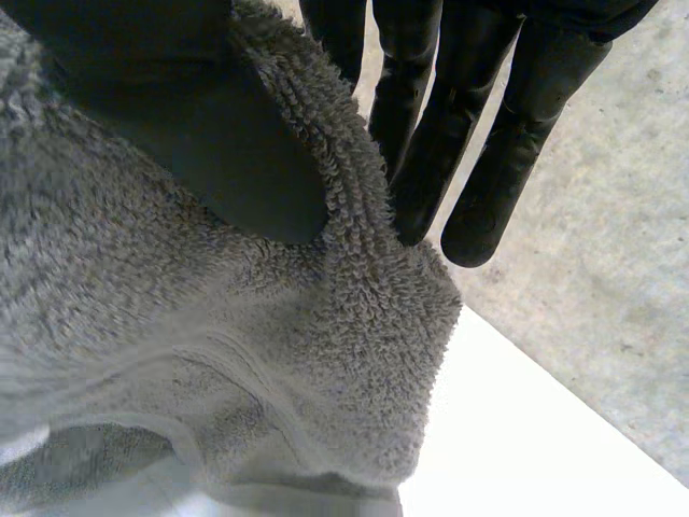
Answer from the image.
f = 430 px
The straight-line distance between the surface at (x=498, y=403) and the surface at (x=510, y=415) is 2.0 cm.
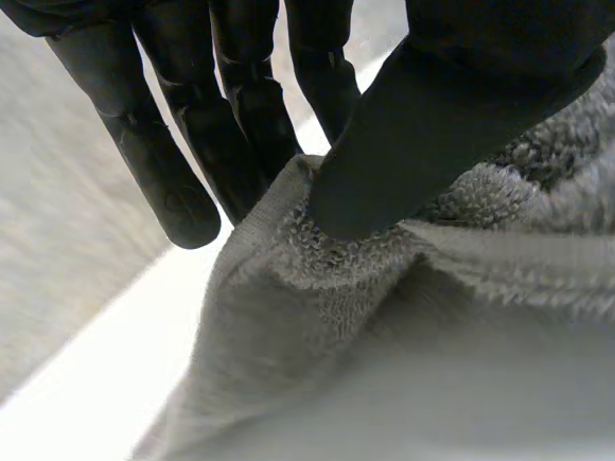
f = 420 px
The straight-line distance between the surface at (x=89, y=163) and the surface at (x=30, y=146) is 6.8 cm.
